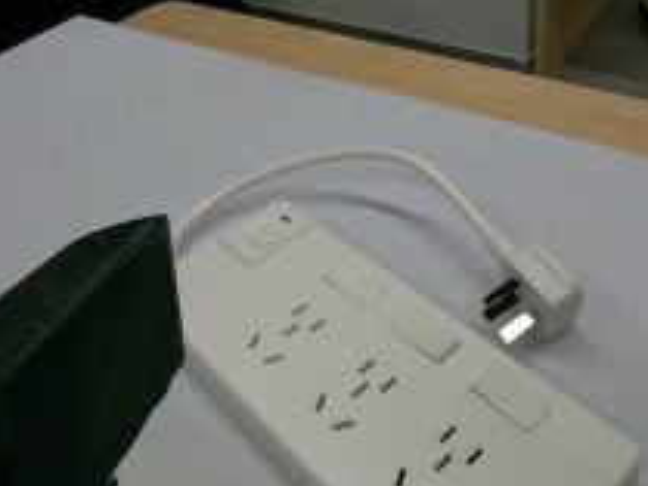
Tell me the distance between the camera and the spot at [460, 304].
318 millimeters
Tell me the distance between the camera and the spot at [54, 1].
1266 millimeters
Tell me the distance between the camera and the spot at [333, 311].
295 millimeters
Tell me the distance between the camera and the spot at [475, 131].
420 millimeters
Tell me the distance between the camera and the spot at [274, 289].
310 millimeters
Tell me the distance between the camera and the spot at [640, 397].
264 millimeters
Depth reading at the spot at [41, 44]?
613 millimeters
Taking depth into account, what's the distance between the spot at [475, 131] and the spot at [333, 311]?
185 millimeters
